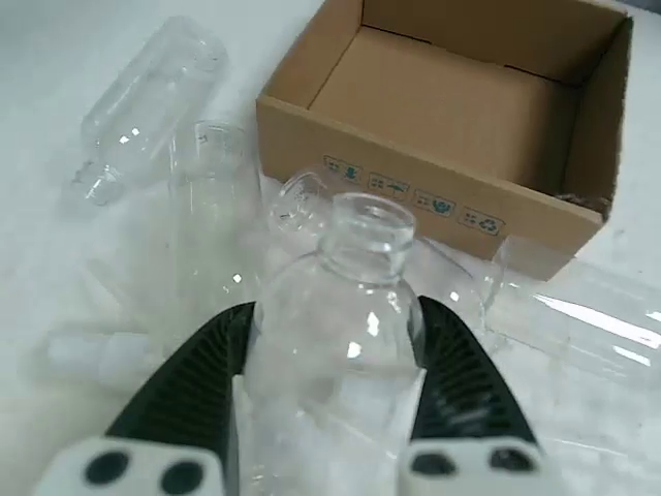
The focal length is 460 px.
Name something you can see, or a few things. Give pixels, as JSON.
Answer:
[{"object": "clear bottle", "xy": [356, 249]}]

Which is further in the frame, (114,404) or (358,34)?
(358,34)

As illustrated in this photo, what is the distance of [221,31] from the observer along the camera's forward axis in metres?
0.313

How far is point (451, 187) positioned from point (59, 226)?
0.188 metres

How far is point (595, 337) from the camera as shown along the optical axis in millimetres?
214

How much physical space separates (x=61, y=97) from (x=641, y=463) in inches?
13.59

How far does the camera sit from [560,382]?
0.202 meters

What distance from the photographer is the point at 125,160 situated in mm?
250

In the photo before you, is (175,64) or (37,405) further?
(175,64)

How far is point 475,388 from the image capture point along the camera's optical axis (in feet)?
0.310

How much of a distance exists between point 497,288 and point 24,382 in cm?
20.9

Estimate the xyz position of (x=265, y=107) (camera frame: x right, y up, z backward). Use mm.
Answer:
(-33, 62, -208)

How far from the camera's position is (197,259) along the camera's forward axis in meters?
0.223

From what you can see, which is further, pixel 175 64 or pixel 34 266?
pixel 175 64

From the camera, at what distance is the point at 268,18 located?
0.323 meters

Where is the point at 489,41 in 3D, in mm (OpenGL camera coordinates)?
(93, 129, -292)

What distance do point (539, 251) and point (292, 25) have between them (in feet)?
0.742

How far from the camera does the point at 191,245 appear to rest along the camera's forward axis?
227mm
